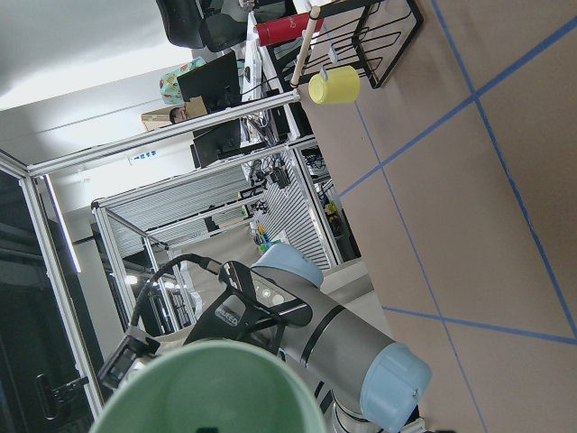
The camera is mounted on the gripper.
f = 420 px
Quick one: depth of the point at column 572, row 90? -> Around 48.9 centimeters.
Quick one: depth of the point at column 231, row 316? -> Around 38.0 centimeters.
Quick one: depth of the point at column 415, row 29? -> Around 71.9 centimeters.
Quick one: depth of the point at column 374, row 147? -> Around 103.8 centimeters.
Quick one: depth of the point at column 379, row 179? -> Around 107.8 centimeters.
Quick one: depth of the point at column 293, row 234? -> Around 261.8 centimeters.
